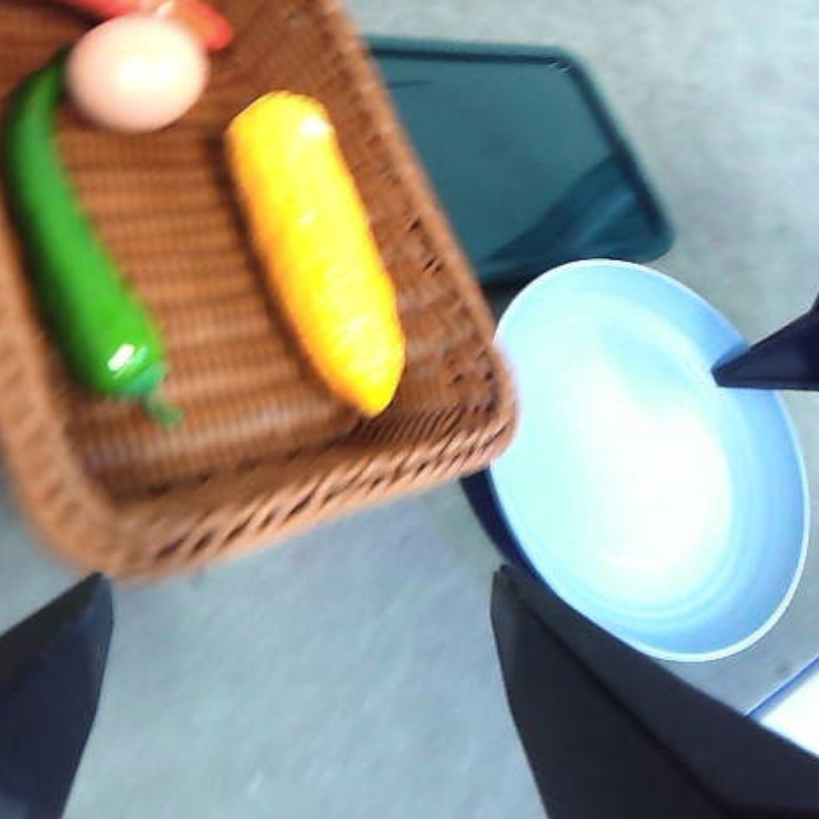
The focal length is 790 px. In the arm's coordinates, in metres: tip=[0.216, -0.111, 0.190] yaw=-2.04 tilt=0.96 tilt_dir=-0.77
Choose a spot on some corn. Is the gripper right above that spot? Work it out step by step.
Corn: pixel (313, 247)
Spot straight below the gripper: (96, 746)
Gap right in the image ≈ 0.050 m
Gap up in the image ≈ 0.179 m
Image right, in the arm's axes = (cos(yaw), sin(yaw)) = (cos(-2.04), sin(-2.04)) = (-0.452, -0.892)
Image up, in the arm's axes = (-sin(yaw), cos(yaw)) = (0.892, -0.452)
Move = gap right * image right + gap up * image up = 0.050 * (-0.452, -0.892) + 0.179 * (0.892, -0.452) = (0.137, -0.126) m
New position = tip + move = (0.216, -0.111) + (0.137, -0.126) = (0.353, -0.237) m
Length of the move = sqrt(0.137^2 + (-0.126)^2) = 0.186 m
Lined up (within 0.02 m)? 0.186 >= 0.02, so no
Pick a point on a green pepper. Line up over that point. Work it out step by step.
Green pepper: pixel (74, 262)
Spot straight below the gripper: (96, 746)
Gap right in the image ≈ -0.039 m
Gap up in the image ≈ 0.150 m
Image right, in the arm's axes = (cos(yaw), sin(yaw)) = (cos(-2.04), sin(-2.04)) = (-0.452, -0.892)
Image up, in the arm's axes = (-sin(yaw), cos(yaw)) = (0.892, -0.452)
Move = gap right * image right + gap up * image up = -0.039 * (-0.452, -0.892) + 0.150 * (0.892, -0.452) = (0.151, -0.033) m
New position = tip + move = (0.216, -0.111) + (0.151, -0.033) = (0.367, -0.144) m
Length of the move = sqrt(0.151^2 + (-0.033)^2) = 0.155 m
Lined up before the move (within 0.02 m)? 0.155 >= 0.02, so no
